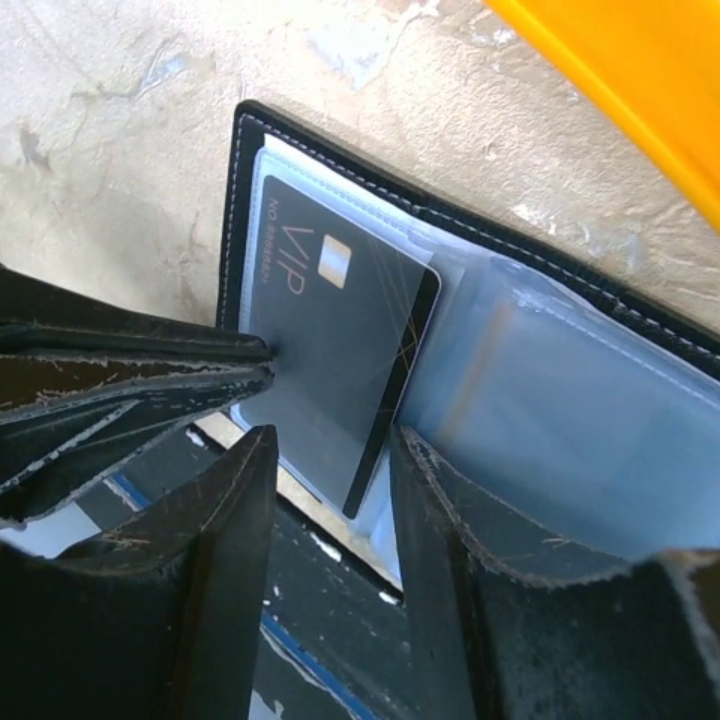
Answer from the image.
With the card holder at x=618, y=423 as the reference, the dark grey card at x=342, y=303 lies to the left in the picture.
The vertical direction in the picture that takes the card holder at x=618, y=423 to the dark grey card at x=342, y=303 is up.
